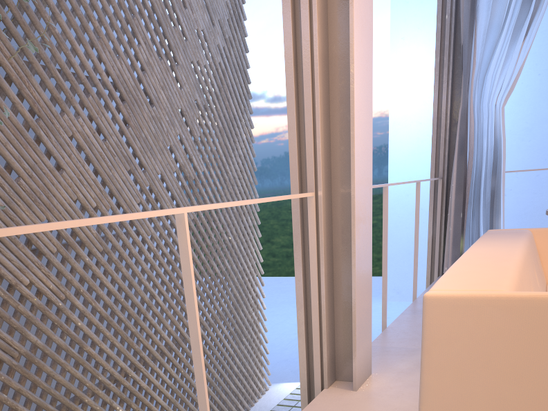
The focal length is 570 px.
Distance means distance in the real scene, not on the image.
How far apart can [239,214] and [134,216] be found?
14.2ft

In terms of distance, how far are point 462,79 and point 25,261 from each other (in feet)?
6.96

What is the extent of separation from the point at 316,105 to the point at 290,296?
9.40m

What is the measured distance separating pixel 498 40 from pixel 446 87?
0.27 meters

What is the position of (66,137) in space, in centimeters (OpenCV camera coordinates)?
(-98, -29, 297)

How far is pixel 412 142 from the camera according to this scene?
9398 millimetres

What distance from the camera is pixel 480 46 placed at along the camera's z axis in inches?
122

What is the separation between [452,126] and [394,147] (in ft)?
21.0

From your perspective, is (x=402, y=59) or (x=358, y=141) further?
(x=402, y=59)

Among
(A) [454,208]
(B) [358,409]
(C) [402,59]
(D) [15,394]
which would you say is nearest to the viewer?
(B) [358,409]

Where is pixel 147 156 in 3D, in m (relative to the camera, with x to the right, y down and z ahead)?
(-0.75, -0.26, 3.71)

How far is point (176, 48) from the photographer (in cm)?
421

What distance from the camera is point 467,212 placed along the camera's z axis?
3090 millimetres

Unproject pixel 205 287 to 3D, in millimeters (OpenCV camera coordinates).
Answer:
(-504, 576, 4295)

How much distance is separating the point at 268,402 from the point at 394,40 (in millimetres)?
6090

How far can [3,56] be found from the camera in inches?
105

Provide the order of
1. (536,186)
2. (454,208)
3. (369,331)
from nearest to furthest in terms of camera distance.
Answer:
(369,331)
(454,208)
(536,186)

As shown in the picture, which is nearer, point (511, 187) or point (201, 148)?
point (201, 148)

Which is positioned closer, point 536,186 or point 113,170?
point 113,170

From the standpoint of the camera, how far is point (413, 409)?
127cm

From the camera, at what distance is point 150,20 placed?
4034 millimetres

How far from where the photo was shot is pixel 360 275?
1.44 metres

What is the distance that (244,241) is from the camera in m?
5.13
